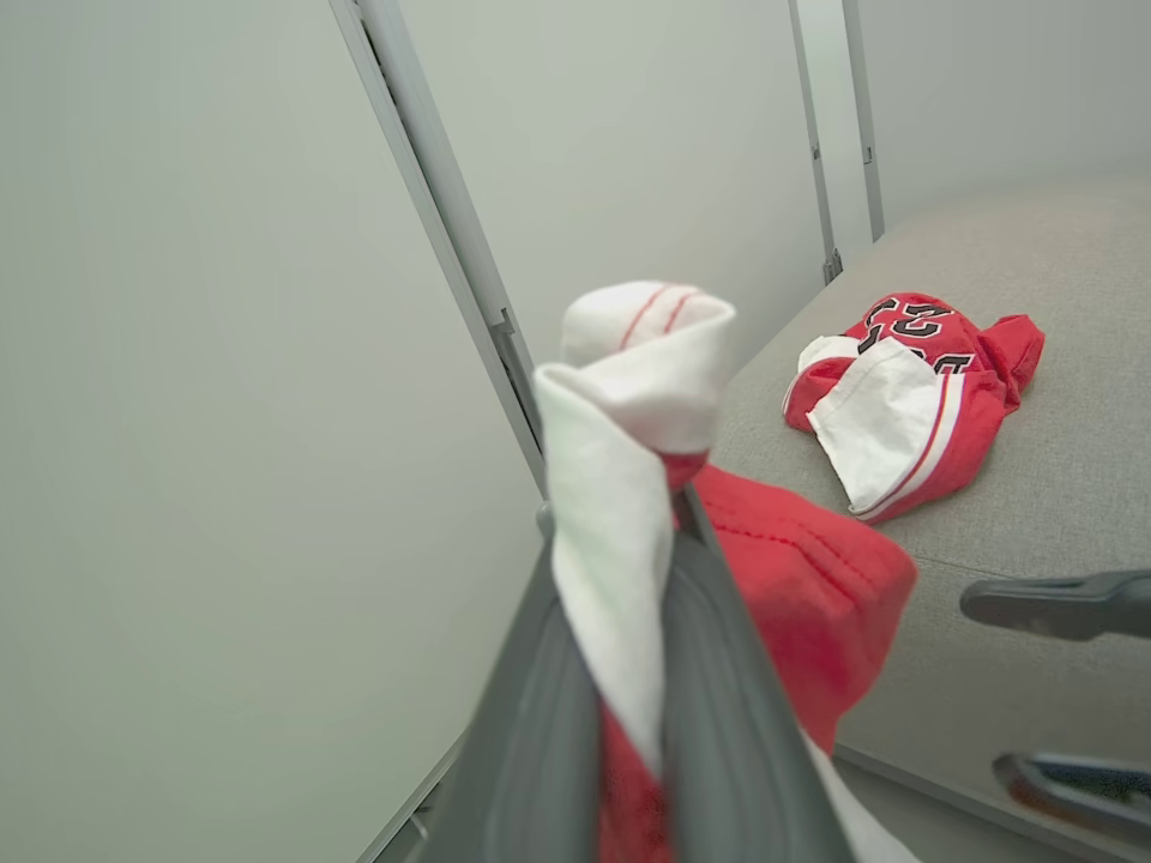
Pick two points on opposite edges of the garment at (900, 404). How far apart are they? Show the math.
Real size: about 20.6 cm
Opposite edges: (828, 457), (1024, 315)
Size in the image = sqrt((1024 - 828)^2 + (457 - 315)^2) = 242 px
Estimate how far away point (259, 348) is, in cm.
52.9
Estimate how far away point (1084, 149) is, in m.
1.14
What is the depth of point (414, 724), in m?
0.66
